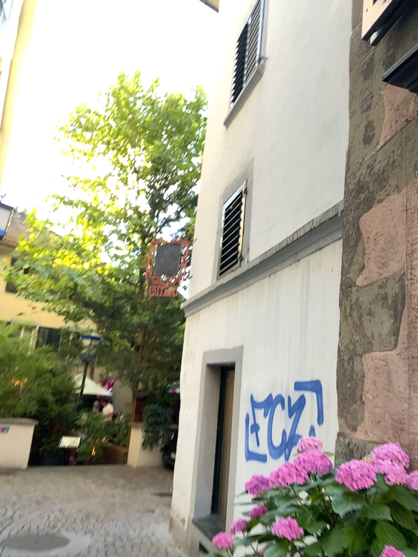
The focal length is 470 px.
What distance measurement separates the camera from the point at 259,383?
388cm

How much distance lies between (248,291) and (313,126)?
1616mm

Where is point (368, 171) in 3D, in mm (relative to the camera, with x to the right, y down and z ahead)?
(758, -478, 2211)

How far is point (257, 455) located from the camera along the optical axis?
3.69 metres

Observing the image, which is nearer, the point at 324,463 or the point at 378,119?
the point at 324,463

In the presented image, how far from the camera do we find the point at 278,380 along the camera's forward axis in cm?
352

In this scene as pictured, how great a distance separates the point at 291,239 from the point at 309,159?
666mm

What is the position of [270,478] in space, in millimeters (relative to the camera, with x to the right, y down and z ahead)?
(197, 659, 1488)

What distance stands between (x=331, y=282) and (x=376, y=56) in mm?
1346

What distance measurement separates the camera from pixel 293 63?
13.8ft

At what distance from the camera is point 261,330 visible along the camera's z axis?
4.01m

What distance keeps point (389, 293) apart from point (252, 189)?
3222 mm

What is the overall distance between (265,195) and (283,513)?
3.34 meters

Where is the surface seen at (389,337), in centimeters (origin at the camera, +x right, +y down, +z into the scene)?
(71, 25, 181)

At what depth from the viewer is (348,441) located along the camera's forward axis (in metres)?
1.95

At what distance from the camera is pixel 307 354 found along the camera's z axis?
10.3 feet

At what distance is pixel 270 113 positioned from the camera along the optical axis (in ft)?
15.4

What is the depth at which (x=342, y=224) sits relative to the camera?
235cm

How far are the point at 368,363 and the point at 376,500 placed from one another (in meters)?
0.69
